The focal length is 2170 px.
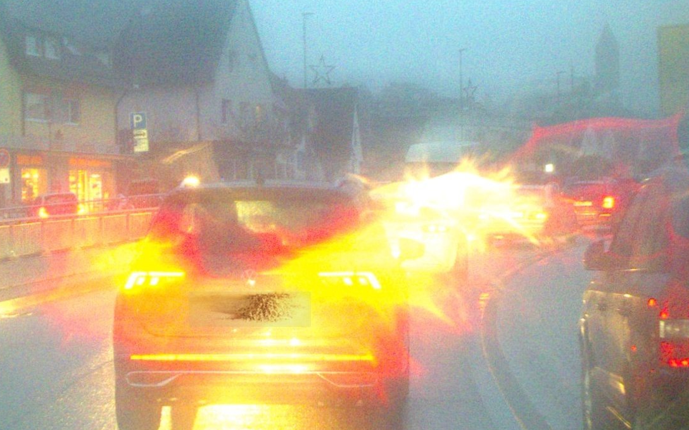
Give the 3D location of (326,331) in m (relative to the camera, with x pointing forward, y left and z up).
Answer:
(12.61, 0.10, -0.67)

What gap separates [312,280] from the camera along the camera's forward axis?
12638 millimetres

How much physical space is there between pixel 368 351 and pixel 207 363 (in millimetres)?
939

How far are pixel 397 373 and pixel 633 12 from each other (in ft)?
78.6

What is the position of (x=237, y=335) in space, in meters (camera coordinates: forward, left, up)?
(12.67, 0.63, -0.70)

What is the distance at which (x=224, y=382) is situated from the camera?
1261 cm

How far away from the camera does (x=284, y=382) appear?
41.2 ft

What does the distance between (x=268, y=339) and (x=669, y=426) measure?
3.91 metres

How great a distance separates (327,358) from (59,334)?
1.57 meters

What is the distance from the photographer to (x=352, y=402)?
12.6m

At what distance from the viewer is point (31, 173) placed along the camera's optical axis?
2803 inches

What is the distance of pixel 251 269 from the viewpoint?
12.7 m

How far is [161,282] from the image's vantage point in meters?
12.7

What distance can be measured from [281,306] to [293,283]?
0.15 metres

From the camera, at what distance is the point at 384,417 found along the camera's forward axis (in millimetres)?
12639

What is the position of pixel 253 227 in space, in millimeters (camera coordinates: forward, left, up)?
(12668, 531, -76)

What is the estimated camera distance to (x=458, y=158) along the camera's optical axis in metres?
65.3

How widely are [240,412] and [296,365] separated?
1.41ft
